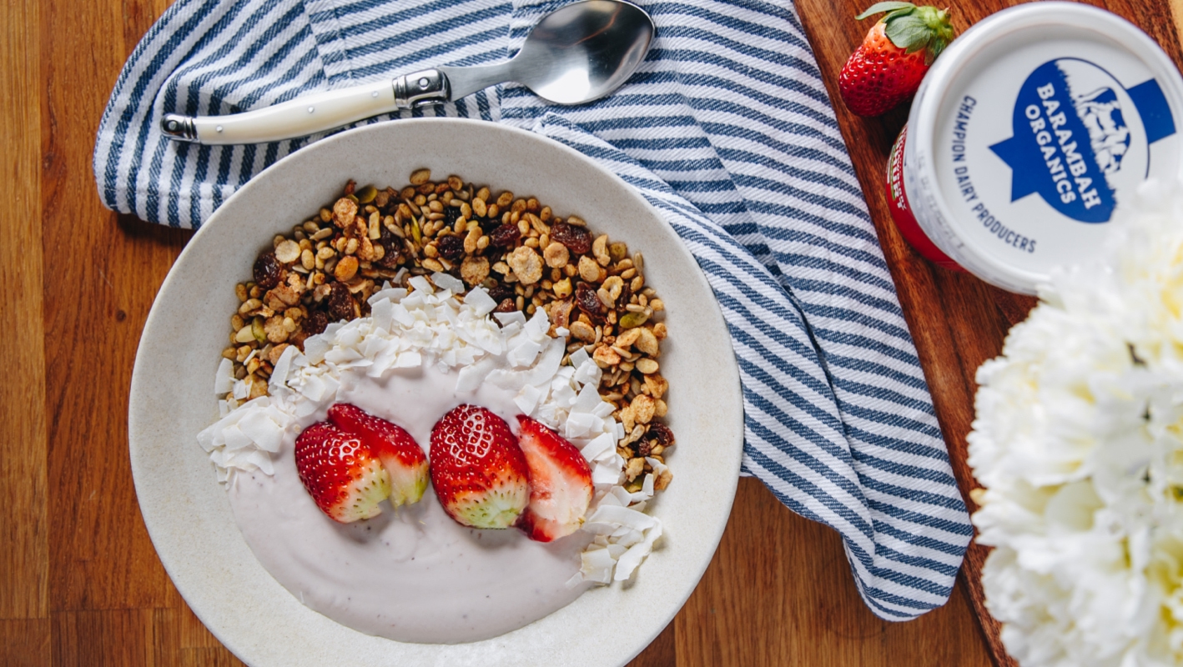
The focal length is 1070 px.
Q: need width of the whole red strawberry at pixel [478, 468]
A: 0.029 m
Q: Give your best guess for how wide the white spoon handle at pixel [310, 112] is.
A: 0.012 m
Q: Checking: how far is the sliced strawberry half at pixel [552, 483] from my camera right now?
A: 0.333 m
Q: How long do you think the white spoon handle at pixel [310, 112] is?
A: 0.090 m
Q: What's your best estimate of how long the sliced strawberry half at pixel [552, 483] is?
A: 0.035 m
